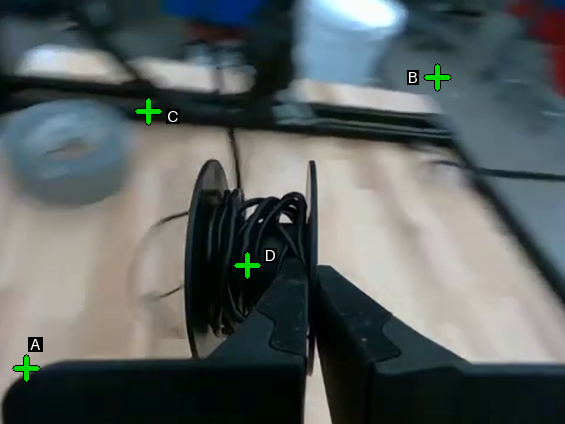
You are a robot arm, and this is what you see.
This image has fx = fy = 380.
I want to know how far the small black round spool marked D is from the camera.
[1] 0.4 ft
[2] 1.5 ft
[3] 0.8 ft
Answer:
[1] 0.4 ft
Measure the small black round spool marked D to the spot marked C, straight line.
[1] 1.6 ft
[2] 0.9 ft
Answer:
[1] 1.6 ft
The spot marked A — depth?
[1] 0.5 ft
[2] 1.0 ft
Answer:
[2] 1.0 ft
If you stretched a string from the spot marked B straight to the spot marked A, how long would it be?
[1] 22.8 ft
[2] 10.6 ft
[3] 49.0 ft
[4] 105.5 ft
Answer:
[2] 10.6 ft
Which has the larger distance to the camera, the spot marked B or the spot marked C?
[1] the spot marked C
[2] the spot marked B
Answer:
[2] the spot marked B
